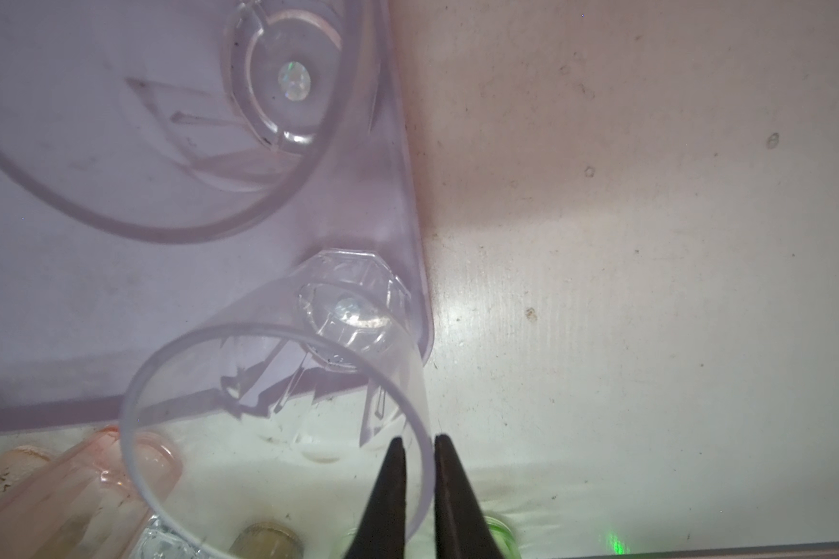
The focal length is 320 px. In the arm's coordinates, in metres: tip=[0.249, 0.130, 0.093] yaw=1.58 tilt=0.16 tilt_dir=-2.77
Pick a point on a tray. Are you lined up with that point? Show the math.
Tray: pixel (72, 282)
Going straight down, the gripper lands at: (420, 322)
Offset right in the image ≈ -0.184 m
Offset up in the image ≈ 0.019 m
Image right, in the arm's axes = (cos(yaw), sin(yaw)) = (cos(1.58), sin(1.58)) = (-0.009, 1.000)
Image up, in the arm's axes = (-sin(yaw), cos(yaw)) = (-1.000, -0.009)
Move = offset right × image right + offset up × image up = -0.184 × (-0.009, 1.000) + 0.019 × (-1.000, -0.009) = (-0.017, -0.184) m
Target = tip + move = (0.249, 0.130) + (-0.017, -0.184) = (0.232, -0.054) m
Distance to move = √((-0.017)² + (-0.184)²) = 0.185 m
Lined up (within 0.02 m)? 0.185 ≥ 0.02, so no
